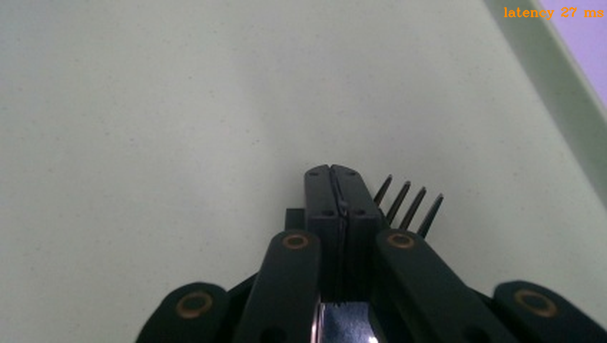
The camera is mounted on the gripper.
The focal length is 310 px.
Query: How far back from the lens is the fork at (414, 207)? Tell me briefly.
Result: Around 11.5 cm.
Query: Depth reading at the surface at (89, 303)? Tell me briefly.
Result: 10.6 cm, roughly.
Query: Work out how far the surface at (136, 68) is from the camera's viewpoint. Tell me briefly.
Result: Estimated at 12.3 cm.
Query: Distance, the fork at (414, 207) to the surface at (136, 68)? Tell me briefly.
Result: Approximately 12.1 cm.
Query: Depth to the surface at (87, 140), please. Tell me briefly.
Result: Depth: 11.7 cm.
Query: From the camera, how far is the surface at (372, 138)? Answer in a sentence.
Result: The surface at (372, 138) sits about 12.0 cm away.
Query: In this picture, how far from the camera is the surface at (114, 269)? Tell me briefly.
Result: 10.8 cm.
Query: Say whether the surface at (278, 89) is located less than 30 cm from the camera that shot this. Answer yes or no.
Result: yes
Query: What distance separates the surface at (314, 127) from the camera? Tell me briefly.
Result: Estimated at 12.0 cm.
